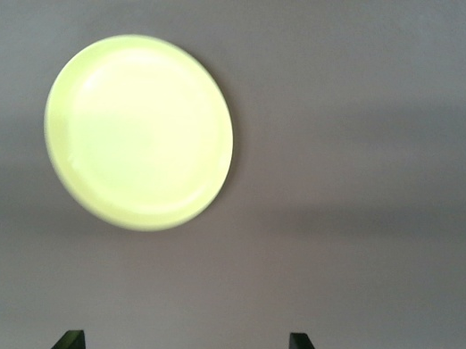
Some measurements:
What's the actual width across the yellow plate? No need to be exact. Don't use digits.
seven inches
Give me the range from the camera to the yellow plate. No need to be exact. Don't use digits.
fourteen inches
